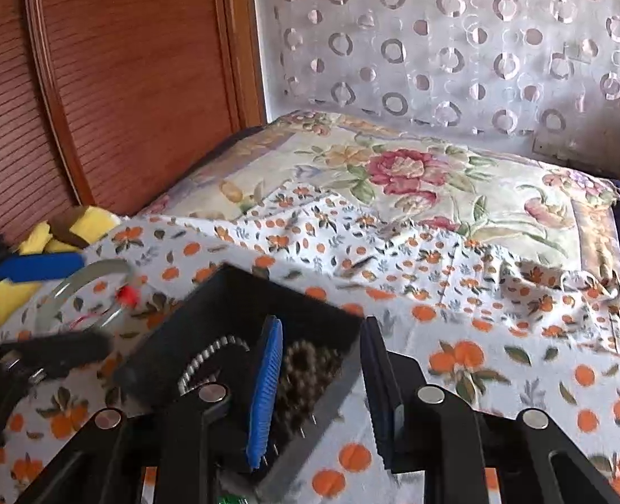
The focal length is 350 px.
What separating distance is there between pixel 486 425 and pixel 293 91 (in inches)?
91.82

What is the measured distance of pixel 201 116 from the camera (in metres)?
1.135

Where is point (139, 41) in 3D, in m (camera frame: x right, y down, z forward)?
(-0.507, -0.612, 0.798)

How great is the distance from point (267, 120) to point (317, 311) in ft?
7.620

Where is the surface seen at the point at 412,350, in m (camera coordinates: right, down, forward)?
(0.080, 0.078, 0.258)

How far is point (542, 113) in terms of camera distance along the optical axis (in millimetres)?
1476

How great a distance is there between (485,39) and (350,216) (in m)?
1.406

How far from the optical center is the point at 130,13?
72.4cm

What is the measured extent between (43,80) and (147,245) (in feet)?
2.056

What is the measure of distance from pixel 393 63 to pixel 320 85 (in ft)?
1.640

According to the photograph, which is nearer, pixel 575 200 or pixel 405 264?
pixel 405 264

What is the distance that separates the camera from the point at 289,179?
1.024m

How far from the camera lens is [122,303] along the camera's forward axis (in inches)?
12.71

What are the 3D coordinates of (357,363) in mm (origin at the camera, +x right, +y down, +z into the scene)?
(31, 73, 219)

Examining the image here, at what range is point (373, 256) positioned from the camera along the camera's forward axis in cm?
72.4

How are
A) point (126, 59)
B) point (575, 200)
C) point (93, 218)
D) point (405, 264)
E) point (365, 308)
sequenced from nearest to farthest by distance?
point (365, 308), point (93, 218), point (405, 264), point (126, 59), point (575, 200)

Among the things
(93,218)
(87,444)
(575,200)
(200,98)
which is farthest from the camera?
(200,98)

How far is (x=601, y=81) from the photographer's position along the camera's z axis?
3.816ft

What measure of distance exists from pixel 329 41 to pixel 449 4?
74.6 centimetres

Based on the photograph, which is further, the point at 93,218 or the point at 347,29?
the point at 347,29

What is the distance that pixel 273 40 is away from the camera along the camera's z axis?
1939 millimetres

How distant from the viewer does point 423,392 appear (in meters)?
0.077

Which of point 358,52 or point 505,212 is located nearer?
point 505,212
